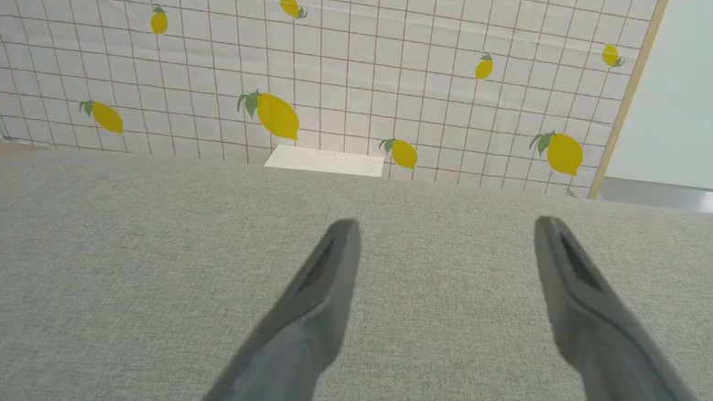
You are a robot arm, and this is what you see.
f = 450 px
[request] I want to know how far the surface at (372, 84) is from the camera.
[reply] 87.2 cm.
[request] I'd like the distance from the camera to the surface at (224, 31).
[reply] 85.9 cm.
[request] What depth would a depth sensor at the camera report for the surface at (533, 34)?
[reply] 77.9 cm.
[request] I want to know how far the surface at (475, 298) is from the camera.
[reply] 27.5 cm.
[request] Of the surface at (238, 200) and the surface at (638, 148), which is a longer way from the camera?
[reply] The surface at (638, 148).
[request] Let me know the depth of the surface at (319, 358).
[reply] 8.4 cm.
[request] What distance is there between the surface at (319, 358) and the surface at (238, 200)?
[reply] 30.2 cm.
